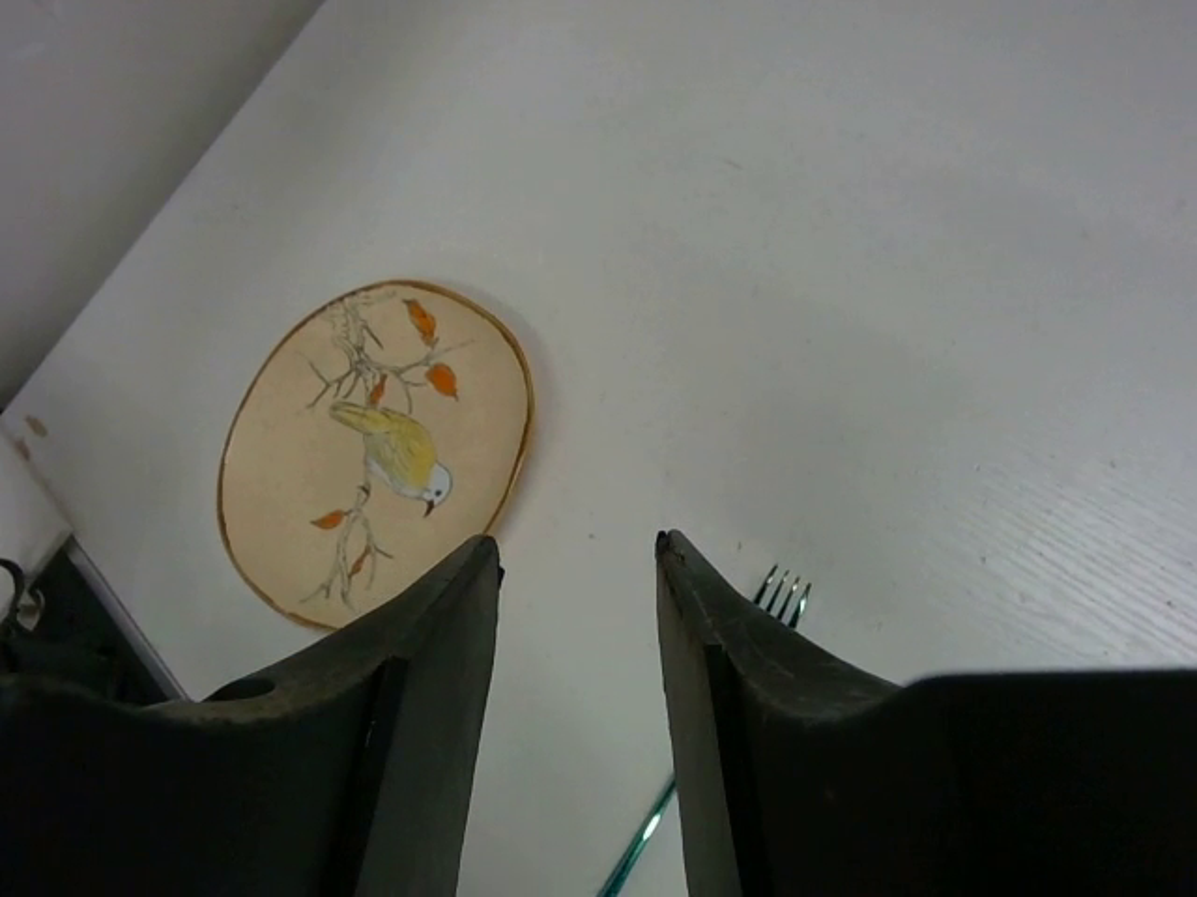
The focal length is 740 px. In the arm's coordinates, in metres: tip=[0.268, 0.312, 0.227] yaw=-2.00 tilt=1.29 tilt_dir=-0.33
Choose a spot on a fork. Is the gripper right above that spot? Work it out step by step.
Fork: at (792, 597)
Where the gripper would land: (748, 665)
Gap right in the image ≈ 0.022 m
Gap up in the image ≈ 0.028 m
Image right, in the arm's axes = (cos(yaw), sin(yaw)) = (cos(-2.00), sin(-2.00)) = (-0.416, -0.909)
Image up, in the arm's axes = (-sin(yaw), cos(yaw)) = (0.909, -0.416)
Move = gap right × image right + gap up × image up = 0.022 × (-0.416, -0.909) + 0.028 × (0.909, -0.416) = (0.016, -0.032) m
New position = tip + move = (0.268, 0.312) + (0.016, -0.032) = (0.284, 0.280) m
Length of the move = √(0.016² + (-0.032)²) = 0.036 m
Lined up (within 0.02 m)? 0.036 ≥ 0.02, so no
